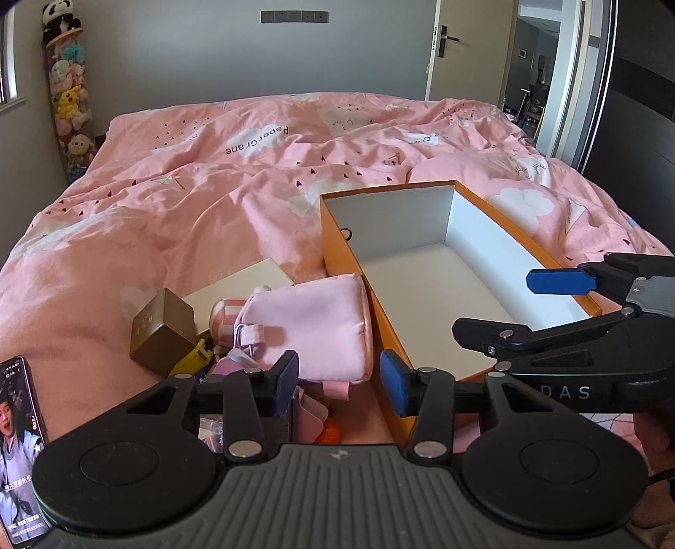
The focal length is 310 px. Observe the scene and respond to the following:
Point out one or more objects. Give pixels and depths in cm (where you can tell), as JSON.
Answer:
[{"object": "pale pink pouch", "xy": [312, 321], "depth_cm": 25.7}, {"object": "door", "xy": [468, 47], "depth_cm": 169.3}, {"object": "rumpled pink duvet", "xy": [253, 178], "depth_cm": 54.8}, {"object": "cream flat card", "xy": [241, 283], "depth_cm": 37.0}, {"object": "phone", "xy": [19, 448]}, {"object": "small gold-brown box", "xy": [160, 332], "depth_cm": 24.9}]

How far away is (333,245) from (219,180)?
333 millimetres

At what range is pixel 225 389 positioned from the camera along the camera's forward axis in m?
0.085

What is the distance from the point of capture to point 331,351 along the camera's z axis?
0.808ft

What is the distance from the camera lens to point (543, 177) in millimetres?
665

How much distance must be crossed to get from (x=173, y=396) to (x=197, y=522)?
51mm

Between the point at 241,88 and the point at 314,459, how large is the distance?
2.146 meters

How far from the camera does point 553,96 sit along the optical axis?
7.603 feet

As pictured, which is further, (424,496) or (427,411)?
(427,411)

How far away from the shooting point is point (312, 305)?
0.841ft

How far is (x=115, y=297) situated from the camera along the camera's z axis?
26.8 cm

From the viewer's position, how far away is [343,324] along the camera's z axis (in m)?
0.249

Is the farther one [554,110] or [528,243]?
[554,110]

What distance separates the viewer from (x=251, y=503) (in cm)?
4.4

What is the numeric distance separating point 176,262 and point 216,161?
0.400 metres

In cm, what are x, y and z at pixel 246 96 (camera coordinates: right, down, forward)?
(-60.0, -120.2, 170.8)

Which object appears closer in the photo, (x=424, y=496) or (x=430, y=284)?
(x=424, y=496)

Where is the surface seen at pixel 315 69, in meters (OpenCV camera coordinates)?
(-0.154, -1.402, 1.724)
